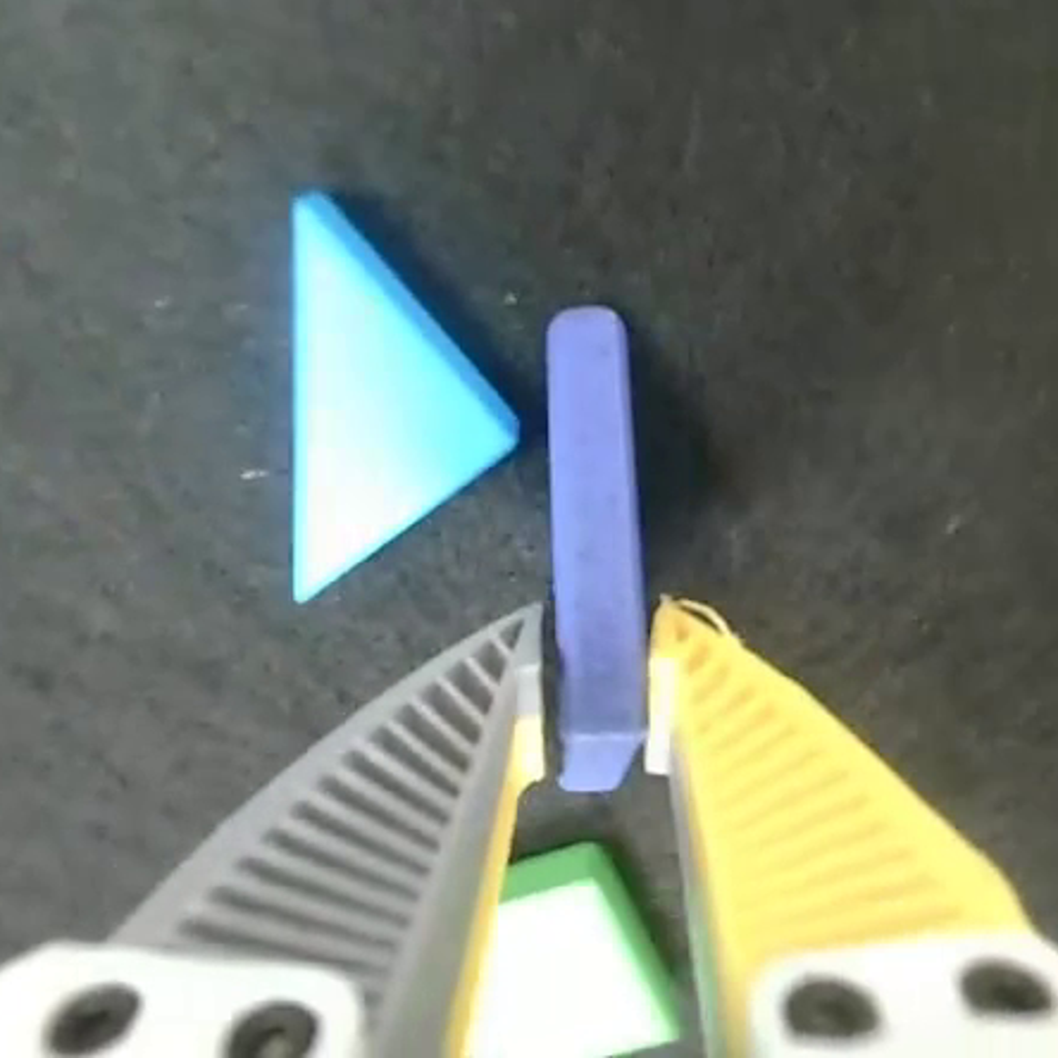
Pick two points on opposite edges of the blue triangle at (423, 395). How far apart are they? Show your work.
Actual span ≈ 2.2 cm
Opposite edges: (295, 396), (497, 395)
Span in the image = √((497 - 295)² + (396 - 395)²) = 202 px
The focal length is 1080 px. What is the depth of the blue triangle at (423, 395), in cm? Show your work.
Depth = focal length · actual span / span in the image = 1080 · 2.2 / 202 = 11.8 cm
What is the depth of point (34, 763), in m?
0.148
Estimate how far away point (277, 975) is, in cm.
7.3
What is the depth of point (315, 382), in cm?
11.6
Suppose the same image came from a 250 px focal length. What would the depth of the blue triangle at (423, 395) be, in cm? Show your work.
Depth = focal length · actual span / span in the image = 250 · 2.2 / 202 = 2.7 cm
